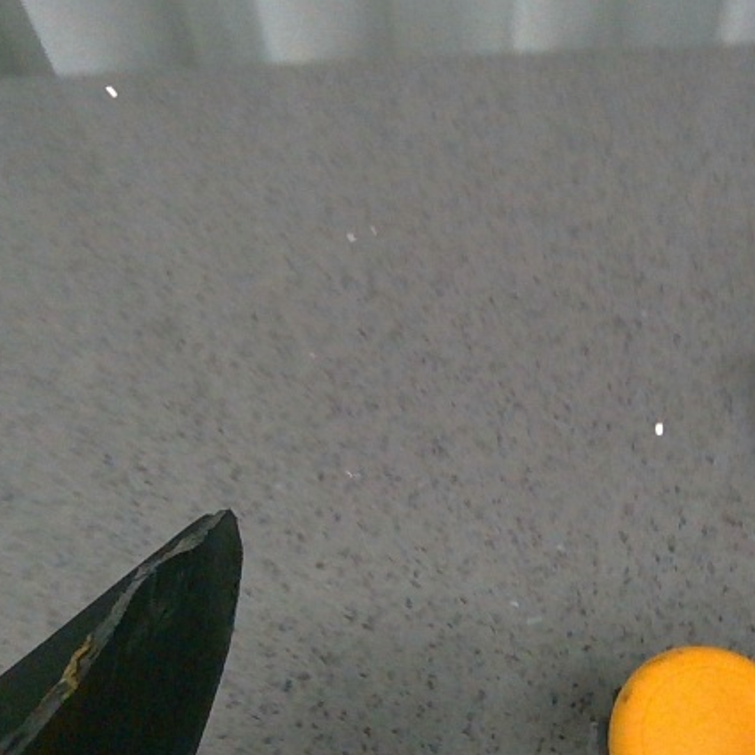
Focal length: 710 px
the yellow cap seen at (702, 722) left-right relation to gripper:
right
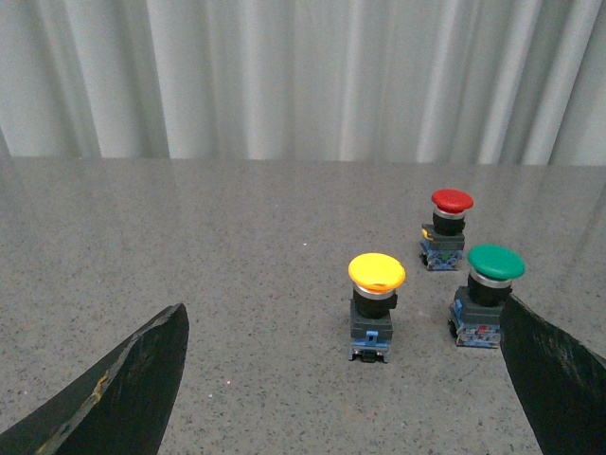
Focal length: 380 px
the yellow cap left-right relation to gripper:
right
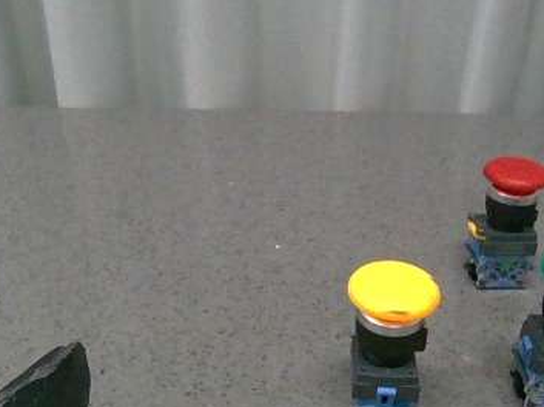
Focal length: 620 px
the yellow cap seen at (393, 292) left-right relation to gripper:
right
